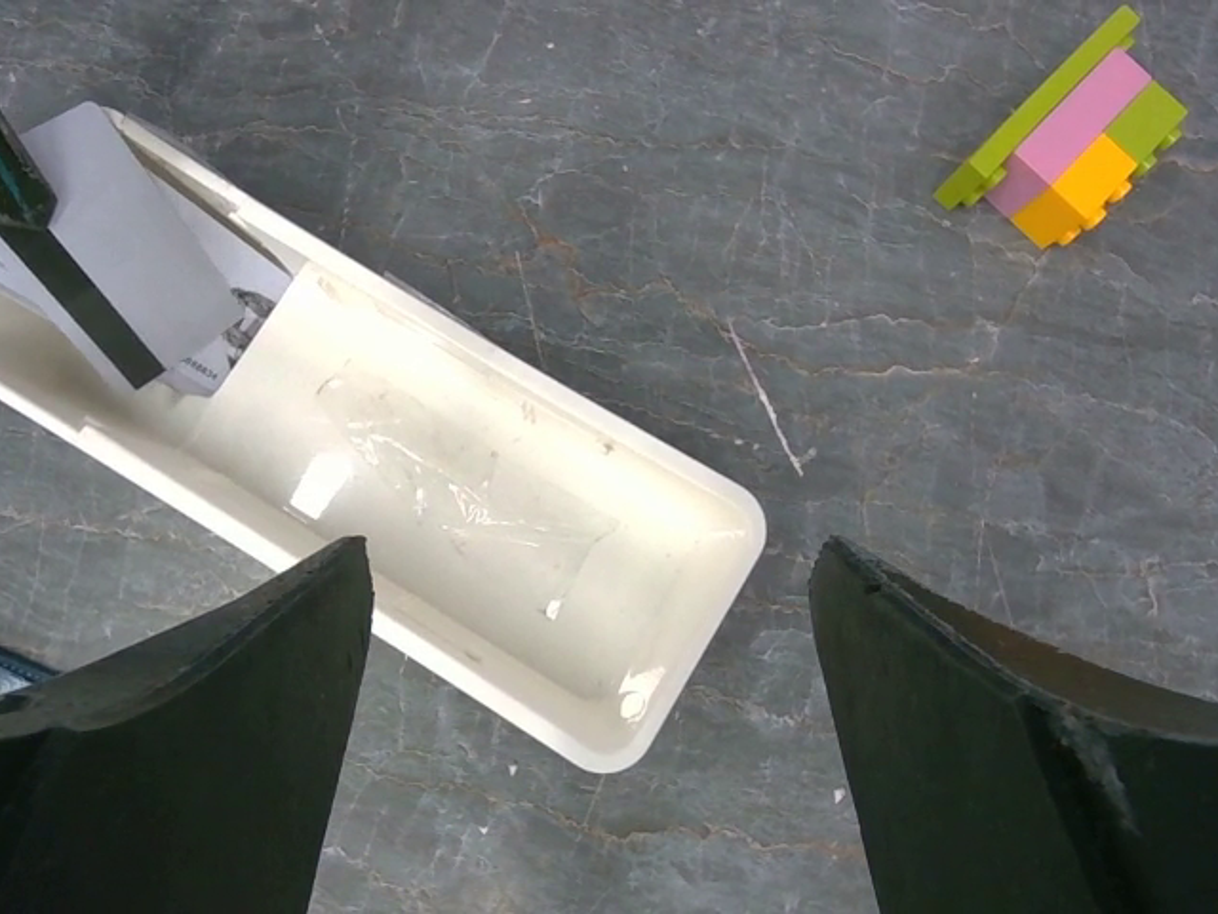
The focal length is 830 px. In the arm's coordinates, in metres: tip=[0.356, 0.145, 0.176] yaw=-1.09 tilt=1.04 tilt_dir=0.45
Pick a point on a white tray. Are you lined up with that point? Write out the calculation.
White tray: pixel (566, 543)
Where the gripper would land if lowered vertically: (576, 571)
Gap right in the picture: about -0.004 m
Gap up in the picture: about 0.010 m
Picture right, in the arm's axes = (cos(yaw), sin(yaw)) = (cos(-1.09), sin(-1.09)) = (0.462, -0.887)
Picture up, in the arm's axes = (-sin(yaw), cos(yaw)) = (0.887, 0.462)
Move = gap right * picture right + gap up * picture up = -0.004 * (0.462, -0.887) + 0.010 * (0.887, 0.462) = (0.007, 0.008) m
New position = tip + move = (0.356, 0.145) + (0.007, 0.008) = (0.363, 0.153) m
Length of the move = sqrt(0.007^2 + 0.008^2) = 0.011 m
Lined up (within 0.02 m)? 0.011 < 0.02, so yes
